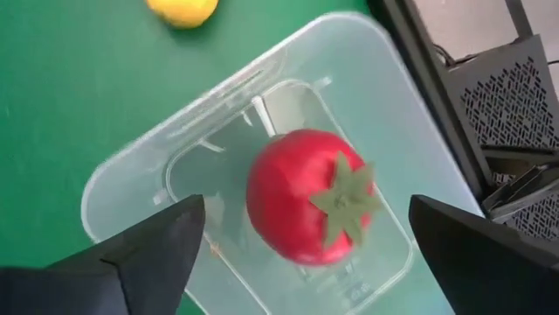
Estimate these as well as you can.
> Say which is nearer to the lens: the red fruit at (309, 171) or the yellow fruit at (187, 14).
red fruit
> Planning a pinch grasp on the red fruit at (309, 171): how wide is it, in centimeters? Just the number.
5.9
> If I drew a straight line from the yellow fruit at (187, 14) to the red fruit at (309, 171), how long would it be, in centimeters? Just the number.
10.3
